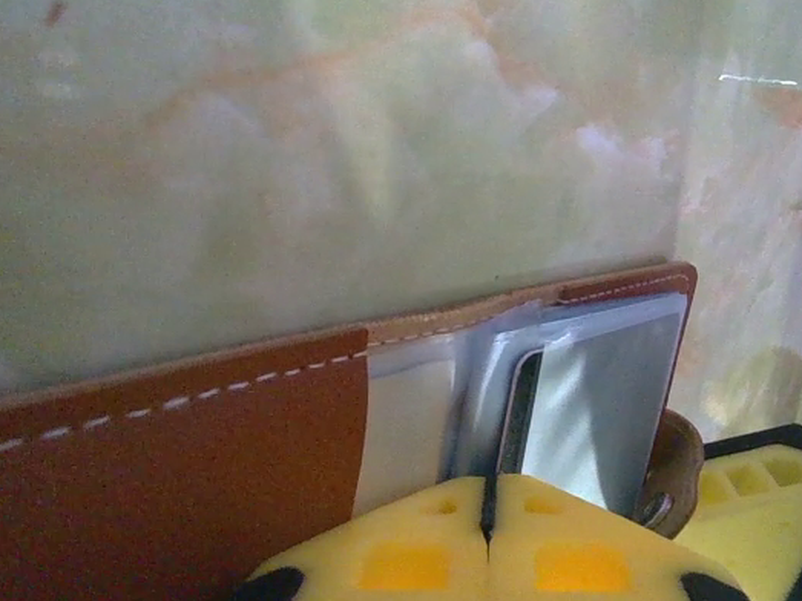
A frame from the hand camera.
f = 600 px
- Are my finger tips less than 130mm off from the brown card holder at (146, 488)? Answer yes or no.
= yes
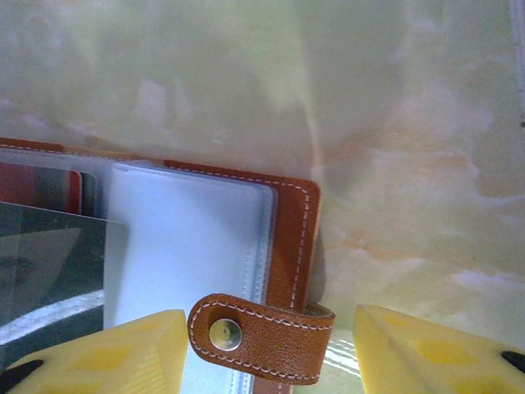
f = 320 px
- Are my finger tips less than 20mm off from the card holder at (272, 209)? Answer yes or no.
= no
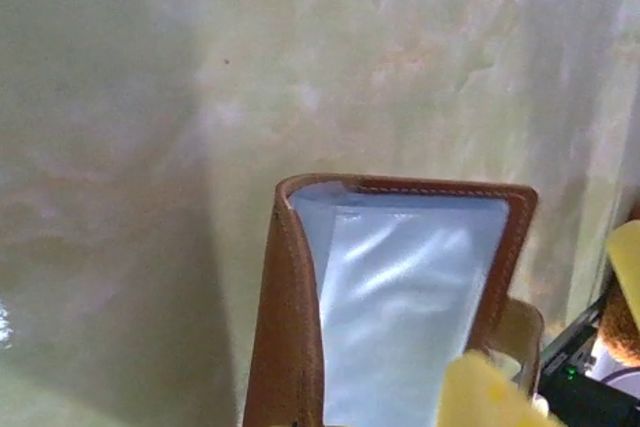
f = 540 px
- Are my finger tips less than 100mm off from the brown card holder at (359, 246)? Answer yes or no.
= yes
